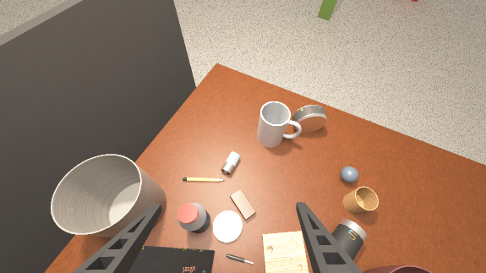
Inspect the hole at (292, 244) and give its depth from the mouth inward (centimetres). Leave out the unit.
0.5
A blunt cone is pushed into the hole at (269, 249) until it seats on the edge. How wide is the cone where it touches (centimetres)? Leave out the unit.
1.2
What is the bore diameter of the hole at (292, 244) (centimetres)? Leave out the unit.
2.0
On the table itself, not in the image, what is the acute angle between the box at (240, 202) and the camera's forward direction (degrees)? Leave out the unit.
36
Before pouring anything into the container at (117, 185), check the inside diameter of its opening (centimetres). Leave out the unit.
11.7
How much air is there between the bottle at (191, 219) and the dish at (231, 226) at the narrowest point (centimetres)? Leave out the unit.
0.7
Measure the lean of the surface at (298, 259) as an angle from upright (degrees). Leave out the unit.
90
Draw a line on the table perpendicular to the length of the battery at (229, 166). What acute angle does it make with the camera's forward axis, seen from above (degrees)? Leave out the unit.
63
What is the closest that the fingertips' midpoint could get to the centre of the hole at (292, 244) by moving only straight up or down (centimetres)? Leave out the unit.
11.3
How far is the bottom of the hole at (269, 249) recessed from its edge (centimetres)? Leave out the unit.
1.4
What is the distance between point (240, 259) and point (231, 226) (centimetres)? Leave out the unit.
6.5
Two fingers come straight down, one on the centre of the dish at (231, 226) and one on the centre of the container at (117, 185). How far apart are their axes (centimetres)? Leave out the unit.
19.3
